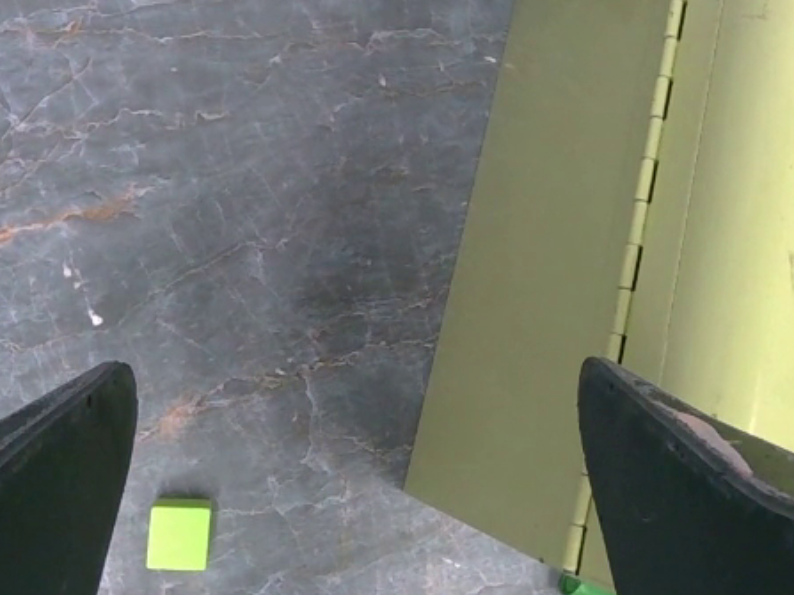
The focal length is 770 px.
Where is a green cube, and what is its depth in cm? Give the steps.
Location: (182, 515)
Endpoints: (176, 571), (181, 500)
Size in the image = √((181 − 176)² + (571 − 500)²) = 71 px
True size ≈ 2.8 cm
Depth = focal length × true size / size in the image = 770 × 2.8 / 71 = 30.4 cm
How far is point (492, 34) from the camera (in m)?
0.399
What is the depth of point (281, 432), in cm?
35.0
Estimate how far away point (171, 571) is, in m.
0.333
